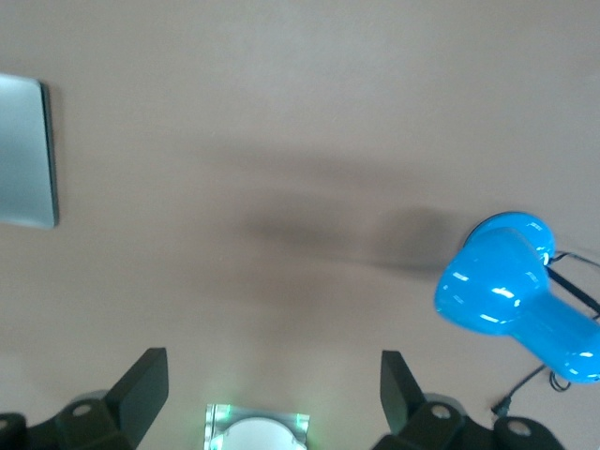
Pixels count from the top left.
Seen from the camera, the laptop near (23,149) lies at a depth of 20.0 in.
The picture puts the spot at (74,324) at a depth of 24.5 in.
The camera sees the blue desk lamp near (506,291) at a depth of 12.5 in.
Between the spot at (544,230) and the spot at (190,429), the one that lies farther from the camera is the spot at (190,429).
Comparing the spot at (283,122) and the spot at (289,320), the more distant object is the spot at (289,320).
